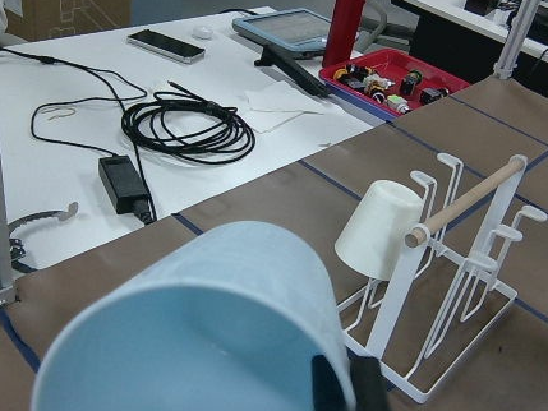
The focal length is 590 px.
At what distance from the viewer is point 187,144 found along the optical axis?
3.316 feet

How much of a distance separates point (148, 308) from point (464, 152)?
0.921 m

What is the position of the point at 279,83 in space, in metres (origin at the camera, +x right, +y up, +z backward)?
(0.011, 0.268, -1.291)

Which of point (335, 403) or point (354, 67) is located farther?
point (354, 67)

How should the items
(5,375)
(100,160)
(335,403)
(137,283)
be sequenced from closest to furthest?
(335,403) < (137,283) < (5,375) < (100,160)

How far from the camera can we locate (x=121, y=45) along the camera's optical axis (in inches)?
51.65

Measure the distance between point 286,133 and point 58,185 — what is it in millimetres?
429

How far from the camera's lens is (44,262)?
0.759m

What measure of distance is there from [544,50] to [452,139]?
985mm

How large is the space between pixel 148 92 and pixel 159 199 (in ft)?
1.122

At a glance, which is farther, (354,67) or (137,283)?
(354,67)

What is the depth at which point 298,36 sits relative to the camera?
146.3cm

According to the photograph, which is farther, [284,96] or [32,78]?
[284,96]

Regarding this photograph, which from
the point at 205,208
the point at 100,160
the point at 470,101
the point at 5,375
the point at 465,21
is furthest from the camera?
the point at 465,21

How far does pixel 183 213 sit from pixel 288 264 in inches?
23.39

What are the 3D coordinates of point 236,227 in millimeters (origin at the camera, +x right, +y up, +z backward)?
(-13, -8, -207)

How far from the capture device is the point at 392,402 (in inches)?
22.93

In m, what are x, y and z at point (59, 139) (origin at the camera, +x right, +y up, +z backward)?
(-0.348, 0.108, -0.981)

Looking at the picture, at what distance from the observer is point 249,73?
51.59 inches

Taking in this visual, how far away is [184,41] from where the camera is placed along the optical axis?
4.551ft

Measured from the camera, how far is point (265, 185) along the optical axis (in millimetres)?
841

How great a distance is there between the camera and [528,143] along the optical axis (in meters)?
1.100

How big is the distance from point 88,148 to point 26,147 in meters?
0.092
